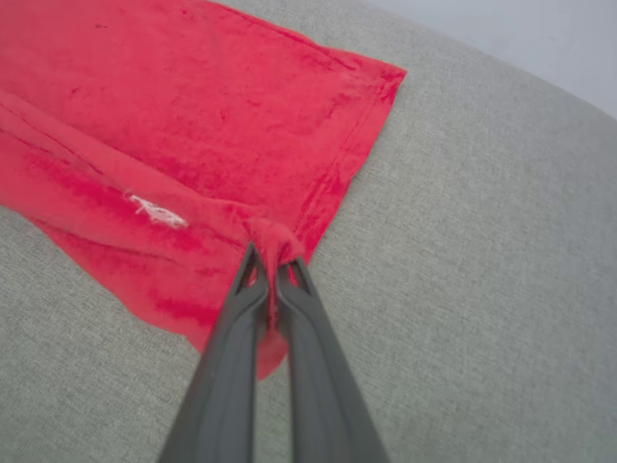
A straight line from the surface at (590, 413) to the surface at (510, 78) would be 11 inches long.
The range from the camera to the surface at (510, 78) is 12 inches.
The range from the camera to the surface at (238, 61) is 9 inches.
